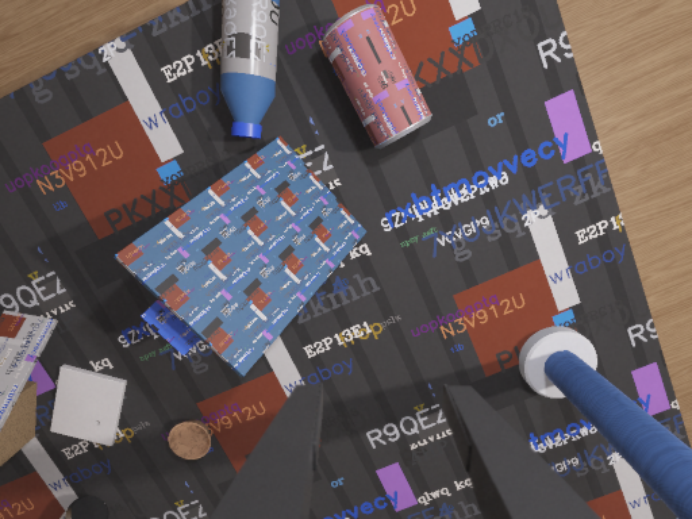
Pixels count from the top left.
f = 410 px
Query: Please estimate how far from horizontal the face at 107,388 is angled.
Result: Roughly 0 degrees
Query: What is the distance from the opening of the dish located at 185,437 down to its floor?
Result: Roughly 1.2 cm
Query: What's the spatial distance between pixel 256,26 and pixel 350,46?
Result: Roughly 9.3 cm
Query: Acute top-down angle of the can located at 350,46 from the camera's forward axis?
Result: Roughly 28 degrees
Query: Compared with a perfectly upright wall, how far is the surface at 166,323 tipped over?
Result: Roughly 90 degrees
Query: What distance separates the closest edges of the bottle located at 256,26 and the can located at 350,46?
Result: Roughly 4.6 cm
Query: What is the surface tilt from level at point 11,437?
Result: Roughly 90 degrees
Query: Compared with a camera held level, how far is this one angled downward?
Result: Roughly 77 degrees
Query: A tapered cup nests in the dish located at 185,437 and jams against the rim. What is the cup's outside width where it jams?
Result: Roughly 5.1 cm
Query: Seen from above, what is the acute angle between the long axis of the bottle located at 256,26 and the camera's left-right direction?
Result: Roughly 85 degrees
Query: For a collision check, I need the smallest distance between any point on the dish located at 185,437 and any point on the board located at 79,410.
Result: Roughly 7.2 cm
